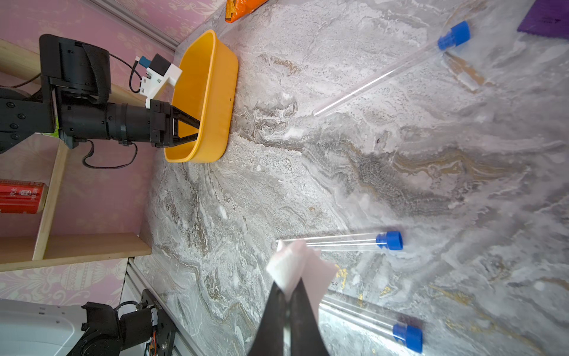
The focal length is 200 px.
Check which of the surface at <319, 48> and the surface at <180, 105> is farther from the camera.
Answer: surface at <180, 105>
Check which of the surface at <198, 154> and the surface at <477, 91> is farther from the camera.
Answer: surface at <198, 154>
Check which of the surface at <71, 339> and the surface at <114, 95> is farther from the camera.
Answer: surface at <114, 95>
Measure how far the surface at <198, 154> and the surface at <477, 91> are from each other. Use centimetres. Number only.
Answer: 37.5
For this image, determine the depth of the surface at <251, 216>. Use centimetres. Number only.
Answer: 32.4
